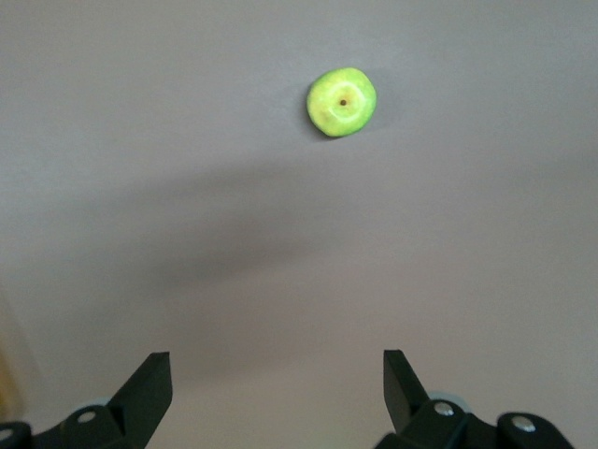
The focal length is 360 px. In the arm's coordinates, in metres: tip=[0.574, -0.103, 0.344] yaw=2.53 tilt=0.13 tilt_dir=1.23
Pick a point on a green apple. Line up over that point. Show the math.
Green apple: at (341, 97)
Going straight down, the gripper lands at: (282, 210)
Error right in the image ≈ 0.071 m
Error up in the image ≈ 0.140 m
Image right, in the arm's axes = (cos(yaw), sin(yaw)) = (cos(2.53), sin(2.53)) = (-0.819, 0.574)
Image up, in the arm's axes = (-sin(yaw), cos(yaw)) = (-0.574, -0.819)
Move = error right × image right + error up × image up = 0.071 × (-0.819, 0.574) + 0.140 × (-0.574, -0.819) = (-0.139, -0.074) m
Goal = tip + move = (0.574, -0.103) + (-0.139, -0.074) = (0.435, -0.177) m
Distance to move = √((-0.139)² + (-0.074)²) = 0.157 m
Already lined up (within 0.02 m)? 0.157 ≥ 0.02, so no
